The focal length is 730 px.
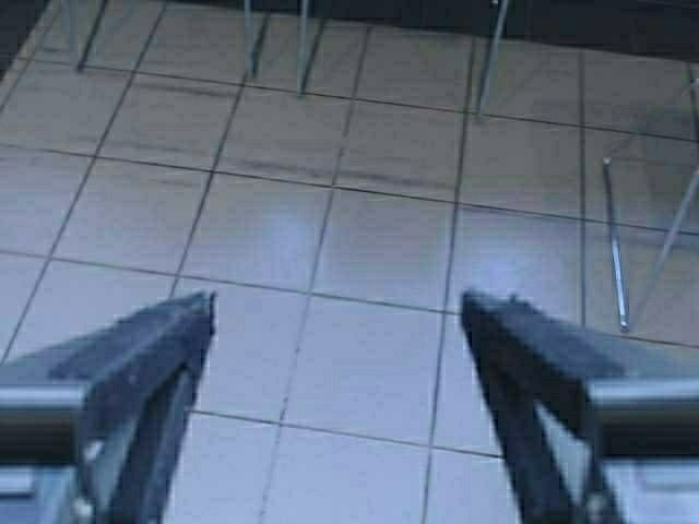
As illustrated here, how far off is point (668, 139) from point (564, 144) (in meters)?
0.244

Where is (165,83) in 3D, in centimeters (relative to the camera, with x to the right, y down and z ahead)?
(-43.8, -47.6, 171.0)

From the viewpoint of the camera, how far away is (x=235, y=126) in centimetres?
165.3

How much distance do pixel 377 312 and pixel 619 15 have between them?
106.3cm

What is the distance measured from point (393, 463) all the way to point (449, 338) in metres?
0.276

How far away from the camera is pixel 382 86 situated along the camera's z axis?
1.718 metres

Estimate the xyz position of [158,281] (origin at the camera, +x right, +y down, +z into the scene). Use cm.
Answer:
(-39.1, -0.5, 147.7)

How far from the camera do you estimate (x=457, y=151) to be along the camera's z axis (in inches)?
64.23

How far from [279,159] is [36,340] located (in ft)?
2.069

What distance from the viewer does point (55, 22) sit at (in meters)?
1.801

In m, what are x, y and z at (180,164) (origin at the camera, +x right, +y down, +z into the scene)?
(-0.376, -0.266, 1.601)

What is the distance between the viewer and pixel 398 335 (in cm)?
143.3

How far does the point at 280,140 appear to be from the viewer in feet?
5.367

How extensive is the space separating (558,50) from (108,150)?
111.1cm

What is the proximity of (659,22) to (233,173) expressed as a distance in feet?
3.840

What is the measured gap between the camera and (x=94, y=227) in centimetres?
152.5

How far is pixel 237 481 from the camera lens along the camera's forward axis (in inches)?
50.67

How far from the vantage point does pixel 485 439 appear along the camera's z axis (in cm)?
132.9
